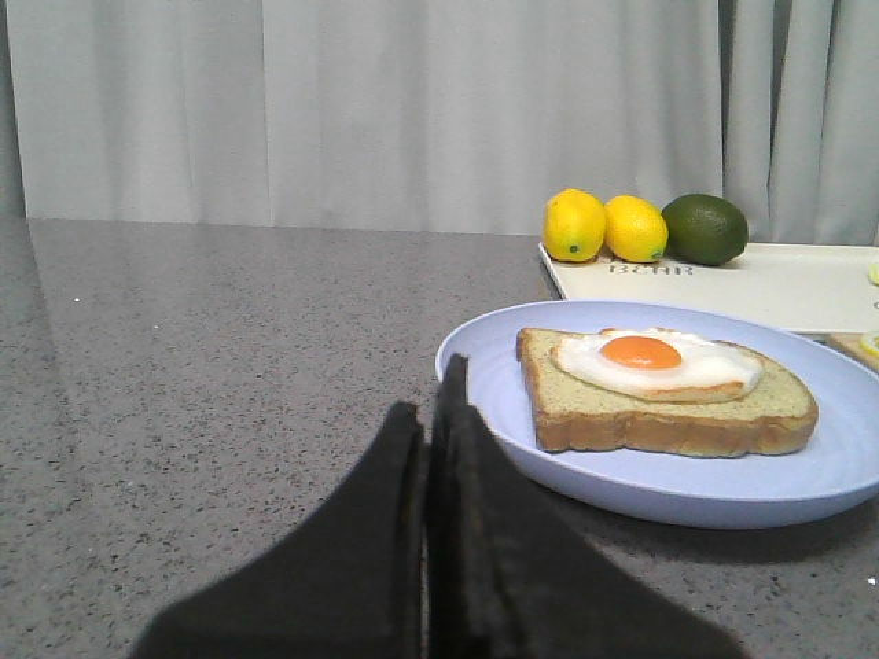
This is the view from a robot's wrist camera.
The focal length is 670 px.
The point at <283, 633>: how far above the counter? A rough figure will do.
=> 5 inches.
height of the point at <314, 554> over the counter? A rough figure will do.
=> 5 inches.
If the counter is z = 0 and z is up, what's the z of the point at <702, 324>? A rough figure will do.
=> 1 inch.
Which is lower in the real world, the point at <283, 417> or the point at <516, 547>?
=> The point at <283, 417>.
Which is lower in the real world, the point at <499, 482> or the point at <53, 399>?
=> The point at <53, 399>.
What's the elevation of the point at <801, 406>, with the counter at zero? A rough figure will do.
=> 1 inch.
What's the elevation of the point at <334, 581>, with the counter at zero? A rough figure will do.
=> 5 inches.
